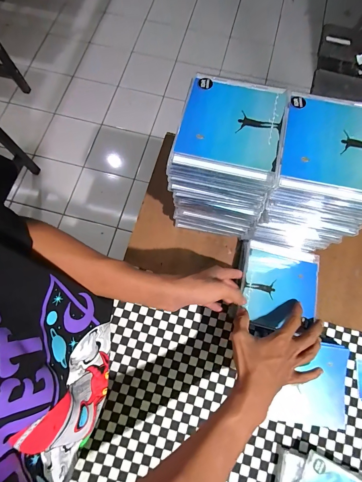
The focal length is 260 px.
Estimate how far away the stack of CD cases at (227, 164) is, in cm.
40.7
